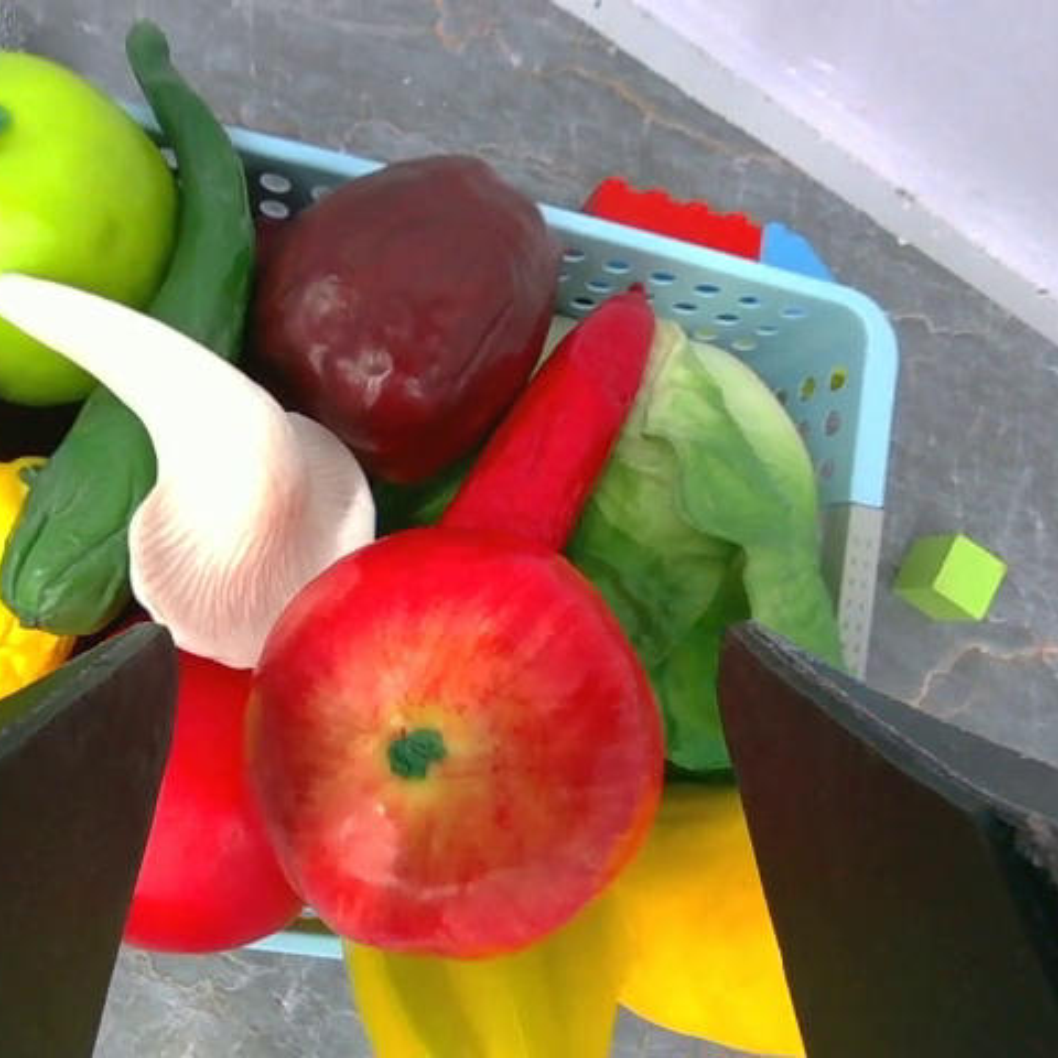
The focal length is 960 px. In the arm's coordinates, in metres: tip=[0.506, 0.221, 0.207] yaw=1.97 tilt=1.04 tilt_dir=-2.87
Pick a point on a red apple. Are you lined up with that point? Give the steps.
Red apple: at (452, 739)
Where the gripper would land if it went straight down: (446, 639)
Error right in the image ≈ 0.000 m
Error up in the image ≈ -0.015 m
Image right, in the arm's axes = (cos(yaw), sin(yaw)) = (cos(1.97), sin(1.97)) = (-0.389, 0.921)
Image up, in the arm's axes = (-sin(yaw), cos(yaw)) = (-0.921, -0.389)
Move = error right × image right + error up × image up = 0.000 × (-0.389, 0.921) + (-0.015) × (-0.921, -0.389) = (0.014, 0.006) m
New position = tip + move = (0.506, 0.221) + (0.014, 0.006) = (0.520, 0.227) m
Length of the move = √(0.014² + 0.006²) = 0.015 m
Lined up (within 0.02 m)? 0.015 < 0.02, so yes
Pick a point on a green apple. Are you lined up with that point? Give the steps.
Green apple: at (12, 186)
Where the gripper would land if it went straight down: (446, 639)
Error right in the image ≈ -0.083 m
Error up in the image ≈ 0.098 m
Image right, in the arm's axes = (cos(yaw), sin(yaw)) = (cos(1.97), sin(1.97)) = (-0.389, 0.921)
Image up, in the arm's axes = (-sin(yaw), cos(yaw)) = (-0.921, -0.389)
Move = error right × image right + error up × image up = -0.083 × (-0.389, 0.921) + 0.098 × (-0.921, -0.389) = (-0.058, -0.115) m
New position = tip + move = (0.506, 0.221) + (-0.058, -0.115) = (0.448, 0.106) m
Length of the move = √((-0.058)² + (-0.115)²) = 0.129 m
Lined up (within 0.02 m)? 0.129 ≥ 0.02, so no
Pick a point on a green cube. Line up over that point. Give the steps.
Green cube: at (953, 574)
Where the gripper would land if it went straight down: (446, 639)
Error right in the image ≈ 0.228 m
Error up in the image ≈ 0.029 m
Image right, in the arm's axes = (cos(yaw), sin(yaw)) = (cos(1.97), sin(1.97)) = (-0.389, 0.921)
Image up, in the arm's axes = (-sin(yaw), cos(yaw)) = (-0.921, -0.389)
Move = error right × image right + error up × image up = 0.228 × (-0.389, 0.921) + 0.029 × (-0.921, -0.389) = (-0.115, 0.199) m
New position = tip + move = (0.506, 0.221) + (-0.115, 0.199) = (0.391, 0.420) m
Length of the move = √((-0.115)² + 0.199²) = 0.230 m
Lined up already (within 0.02 m)? 0.230 ≥ 0.02, so no
